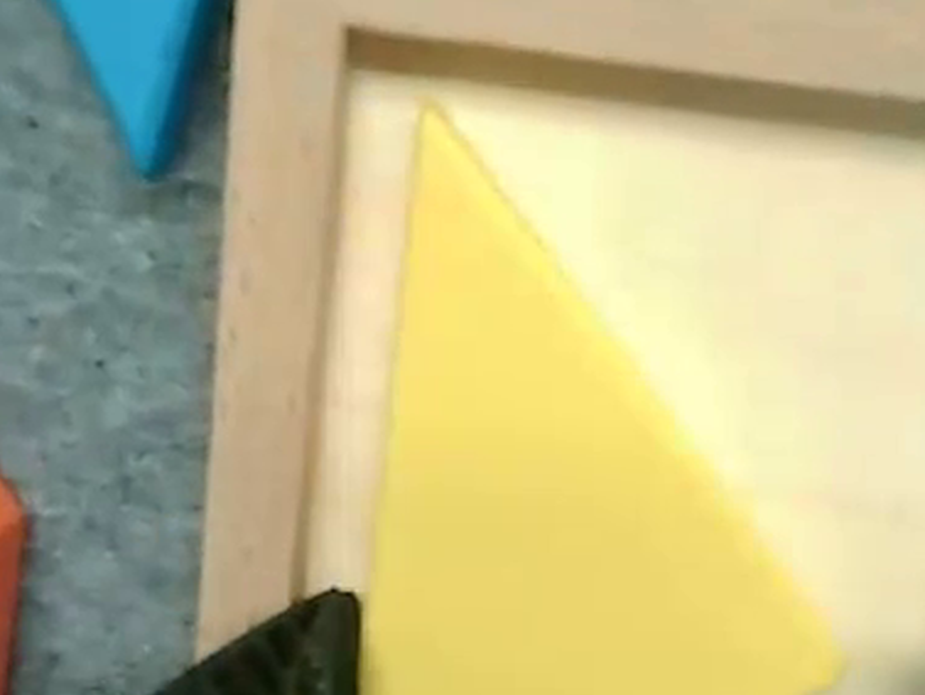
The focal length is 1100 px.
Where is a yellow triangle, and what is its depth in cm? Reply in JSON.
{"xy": [555, 539], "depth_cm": 10.7}
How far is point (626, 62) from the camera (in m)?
0.095
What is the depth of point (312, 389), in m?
0.106
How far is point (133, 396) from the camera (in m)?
0.117
